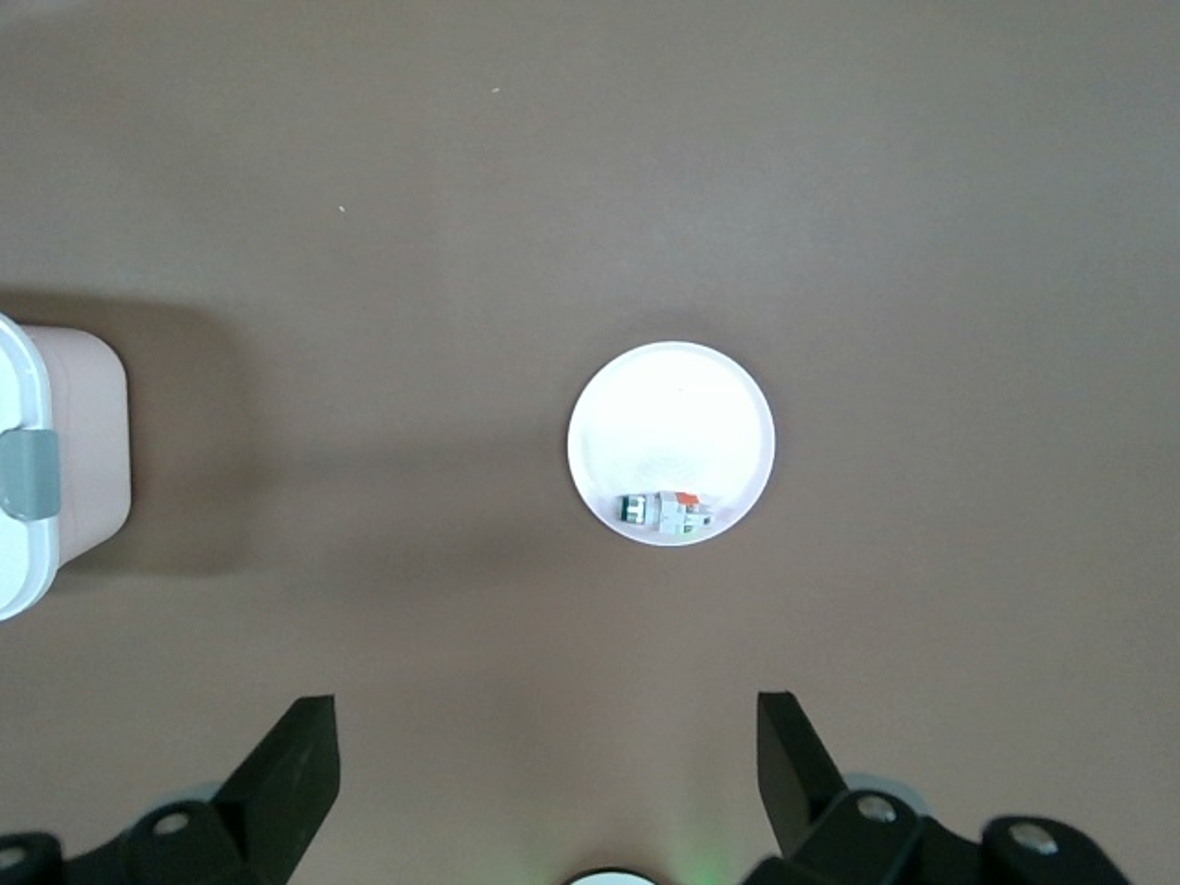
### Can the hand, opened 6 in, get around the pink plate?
no

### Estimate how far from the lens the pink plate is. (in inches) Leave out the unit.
25.6

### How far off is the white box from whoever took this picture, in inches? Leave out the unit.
20.1

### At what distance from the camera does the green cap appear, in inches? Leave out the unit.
24.7

